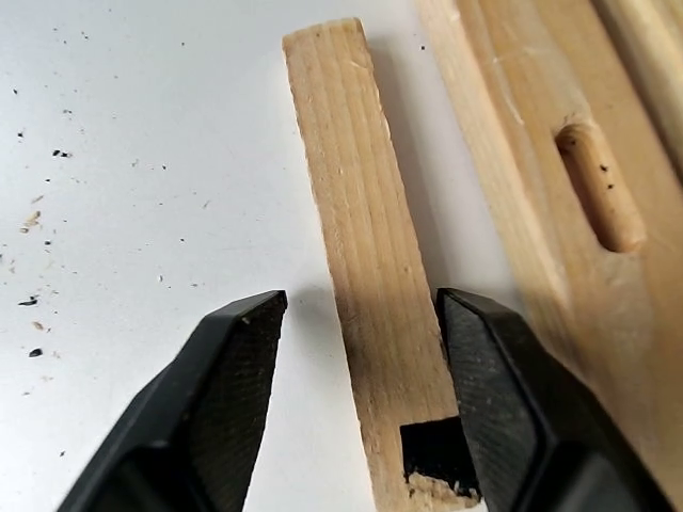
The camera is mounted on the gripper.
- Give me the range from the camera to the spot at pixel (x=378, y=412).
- 89 mm
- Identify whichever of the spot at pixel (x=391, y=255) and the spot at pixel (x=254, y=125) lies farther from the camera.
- the spot at pixel (x=254, y=125)
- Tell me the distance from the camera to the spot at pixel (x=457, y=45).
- 101 mm
